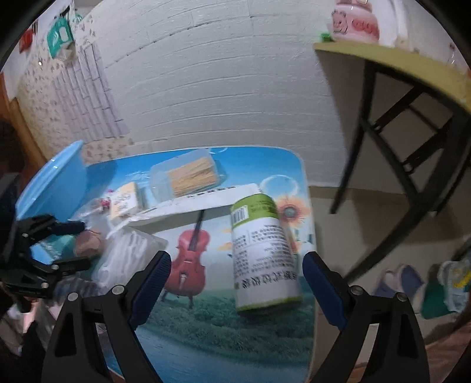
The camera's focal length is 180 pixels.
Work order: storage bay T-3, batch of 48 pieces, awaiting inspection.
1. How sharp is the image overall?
Somewhat soft and grainy
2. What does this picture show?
Dark gripper fingertips reach toward a blue table holding a green-topped cylinder, a clear container and other small items, with a second table nearby.
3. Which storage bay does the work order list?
T-3
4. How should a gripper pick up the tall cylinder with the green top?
Close the fingers gently around its sides and lift it straight up so it does not tip or get crushed.
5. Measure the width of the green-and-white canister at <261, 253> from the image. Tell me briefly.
roughly 4.3 cm
